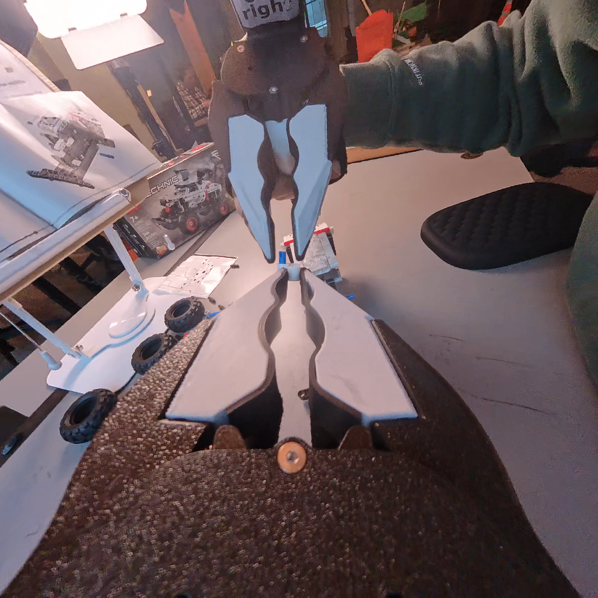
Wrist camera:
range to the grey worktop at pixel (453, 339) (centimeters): 23.8
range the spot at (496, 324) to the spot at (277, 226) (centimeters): 39.6
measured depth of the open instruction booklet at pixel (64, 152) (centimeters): 30.0
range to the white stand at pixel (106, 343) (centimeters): 37.8
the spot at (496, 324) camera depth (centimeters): 23.6
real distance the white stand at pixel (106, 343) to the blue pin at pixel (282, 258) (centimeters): 36.8
